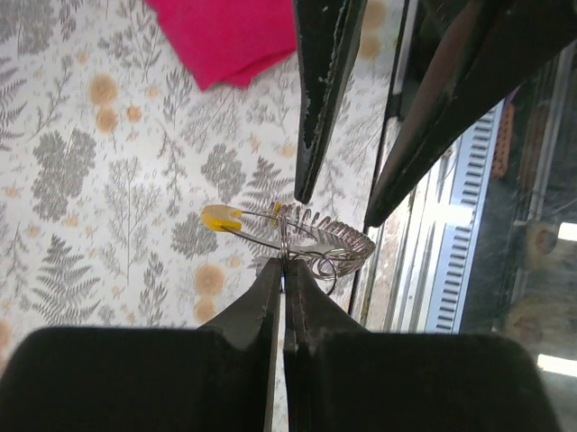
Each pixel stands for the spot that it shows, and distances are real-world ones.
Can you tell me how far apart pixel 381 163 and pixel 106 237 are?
36.9 centimetres

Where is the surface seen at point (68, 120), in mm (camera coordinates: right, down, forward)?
(-298, -135, 464)

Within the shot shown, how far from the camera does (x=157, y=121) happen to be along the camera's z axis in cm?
45.3

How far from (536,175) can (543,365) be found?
229 mm

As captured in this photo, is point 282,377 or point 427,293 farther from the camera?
point 427,293

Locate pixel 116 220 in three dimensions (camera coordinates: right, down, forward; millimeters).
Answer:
(-230, 0, 460)

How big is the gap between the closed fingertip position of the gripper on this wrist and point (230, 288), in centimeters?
31.5

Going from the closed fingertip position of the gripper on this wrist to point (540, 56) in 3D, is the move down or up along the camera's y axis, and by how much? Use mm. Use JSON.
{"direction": "up", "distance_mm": 50}

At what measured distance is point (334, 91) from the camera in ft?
0.279

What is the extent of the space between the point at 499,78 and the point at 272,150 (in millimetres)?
380

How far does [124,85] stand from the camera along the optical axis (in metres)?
0.456

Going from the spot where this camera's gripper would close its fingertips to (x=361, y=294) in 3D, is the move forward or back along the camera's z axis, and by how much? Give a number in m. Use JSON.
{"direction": "forward", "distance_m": 0.284}

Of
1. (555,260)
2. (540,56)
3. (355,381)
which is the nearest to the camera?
(355,381)

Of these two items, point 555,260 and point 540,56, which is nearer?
point 540,56

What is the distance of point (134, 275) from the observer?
45.9 cm

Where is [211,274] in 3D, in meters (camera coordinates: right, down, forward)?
(-0.102, 0.068, 0.450)

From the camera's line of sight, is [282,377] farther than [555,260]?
No

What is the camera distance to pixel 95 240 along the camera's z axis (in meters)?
0.463

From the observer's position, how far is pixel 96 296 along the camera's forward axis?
0.464 metres

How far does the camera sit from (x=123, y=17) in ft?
1.492

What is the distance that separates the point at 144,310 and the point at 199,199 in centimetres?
16.5

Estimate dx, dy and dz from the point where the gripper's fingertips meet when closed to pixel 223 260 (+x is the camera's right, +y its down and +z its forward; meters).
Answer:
(-0.083, 0.032, 0.299)

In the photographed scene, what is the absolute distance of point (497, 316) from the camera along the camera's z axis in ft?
1.377

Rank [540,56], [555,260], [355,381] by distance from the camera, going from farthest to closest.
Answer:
1. [555,260]
2. [540,56]
3. [355,381]

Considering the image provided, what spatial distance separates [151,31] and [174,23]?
0.044 metres

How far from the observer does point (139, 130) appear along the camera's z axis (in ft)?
1.494

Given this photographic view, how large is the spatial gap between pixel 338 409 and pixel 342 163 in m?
0.418
